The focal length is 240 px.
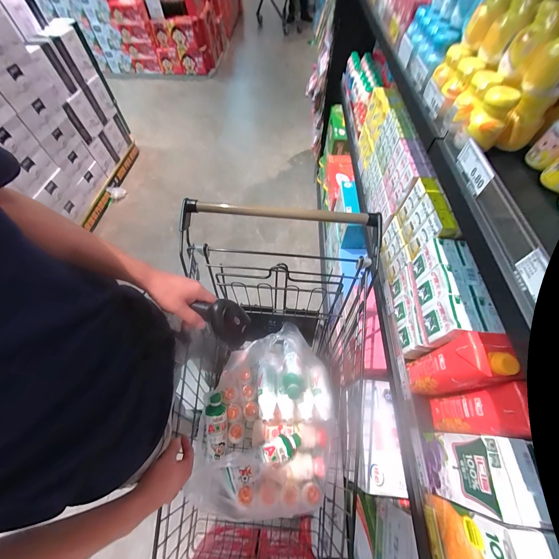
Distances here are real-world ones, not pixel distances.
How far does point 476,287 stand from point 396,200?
29.8 centimetres

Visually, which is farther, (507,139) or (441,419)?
(441,419)

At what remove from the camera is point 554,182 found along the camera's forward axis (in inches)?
13.48

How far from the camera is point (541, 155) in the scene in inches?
14.16

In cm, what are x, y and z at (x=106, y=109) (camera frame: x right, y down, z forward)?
(-118.4, -116.3, 167.4)

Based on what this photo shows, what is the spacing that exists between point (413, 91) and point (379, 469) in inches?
35.72

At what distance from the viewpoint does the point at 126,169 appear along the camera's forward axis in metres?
1.977

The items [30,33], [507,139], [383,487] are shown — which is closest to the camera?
[507,139]

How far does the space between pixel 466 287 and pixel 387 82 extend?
0.933 m

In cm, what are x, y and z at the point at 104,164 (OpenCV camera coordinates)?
(-124.3, -82.1, 174.2)

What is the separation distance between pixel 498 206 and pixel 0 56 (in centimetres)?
195.2

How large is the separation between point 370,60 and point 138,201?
177.5 cm

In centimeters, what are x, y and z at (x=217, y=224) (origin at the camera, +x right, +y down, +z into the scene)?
(-45.2, -40.1, 177.7)

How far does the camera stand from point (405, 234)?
0.598 m

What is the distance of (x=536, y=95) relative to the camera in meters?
0.333

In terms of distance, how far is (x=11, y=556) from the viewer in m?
0.254

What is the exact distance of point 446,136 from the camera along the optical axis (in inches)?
16.84

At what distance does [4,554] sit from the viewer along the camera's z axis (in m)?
0.254

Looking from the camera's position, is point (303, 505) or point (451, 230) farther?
point (303, 505)

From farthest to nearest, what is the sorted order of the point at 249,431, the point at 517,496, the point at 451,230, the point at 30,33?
the point at 30,33
the point at 249,431
the point at 451,230
the point at 517,496

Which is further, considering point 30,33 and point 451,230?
point 30,33

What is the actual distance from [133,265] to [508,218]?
753mm

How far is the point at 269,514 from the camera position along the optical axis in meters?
0.539
